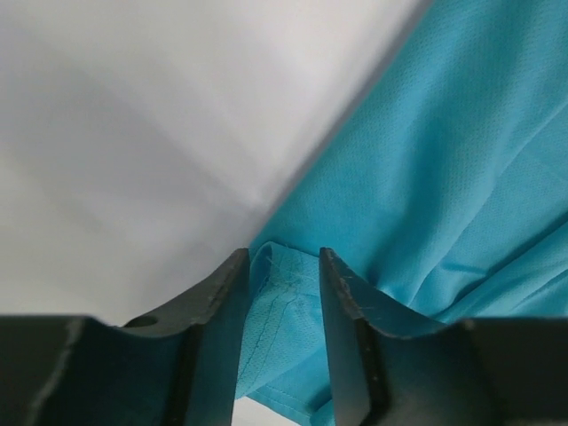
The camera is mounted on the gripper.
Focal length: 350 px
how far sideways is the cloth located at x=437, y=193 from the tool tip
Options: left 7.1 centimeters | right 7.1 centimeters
right 7.1 centimeters
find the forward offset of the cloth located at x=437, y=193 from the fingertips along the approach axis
2.7 centimeters
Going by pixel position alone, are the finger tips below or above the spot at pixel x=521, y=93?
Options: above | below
below
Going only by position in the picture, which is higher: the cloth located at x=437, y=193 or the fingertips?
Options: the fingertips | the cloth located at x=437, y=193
the cloth located at x=437, y=193
